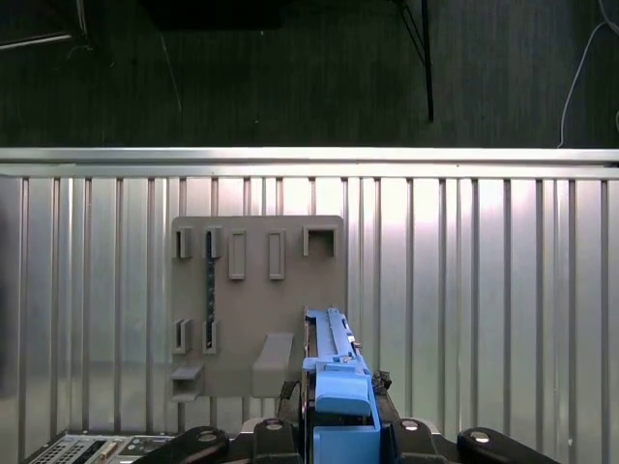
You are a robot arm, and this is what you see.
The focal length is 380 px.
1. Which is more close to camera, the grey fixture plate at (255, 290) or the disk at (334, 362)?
The disk.
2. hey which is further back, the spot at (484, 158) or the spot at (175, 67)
The spot at (175, 67).
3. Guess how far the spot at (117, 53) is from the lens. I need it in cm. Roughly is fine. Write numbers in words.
One hundred twenty-nine centimetres.
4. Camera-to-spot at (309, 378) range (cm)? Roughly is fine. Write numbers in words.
Fourteen centimetres.
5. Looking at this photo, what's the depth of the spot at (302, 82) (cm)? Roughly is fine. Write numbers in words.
One hundred twenty-seven centimetres.
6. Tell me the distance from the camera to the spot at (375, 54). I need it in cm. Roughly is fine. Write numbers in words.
One hundred twenty-six centimetres.
